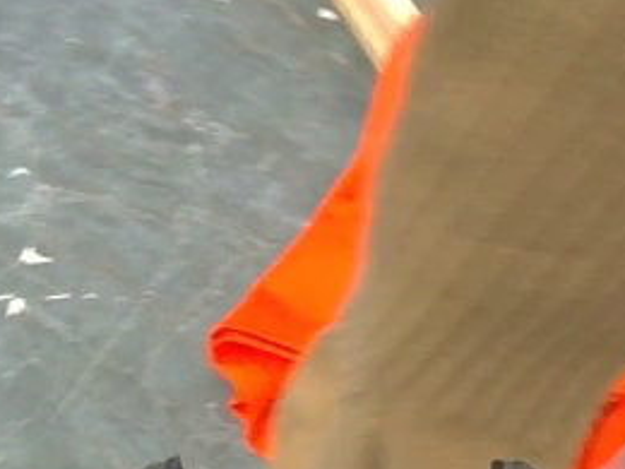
How far does the point at column 138, row 438 lie from the point of view of this shot (cm)?
Answer:
40.3
how far away is the point at column 167, row 75 from the camera in this shot
Use cm.
Answer:
51.3
Which one is more in the foreground, the point at column 92, row 196 or the point at column 147, row 446?
Answer:
point at column 147, row 446
What's the length of the vector from the point at column 138, row 438 to the point at column 147, row 446 (cm)?
Answer:
0.5
Which is the far one, the point at column 328, row 289 or the point at column 304, row 70?
Answer:
point at column 304, row 70
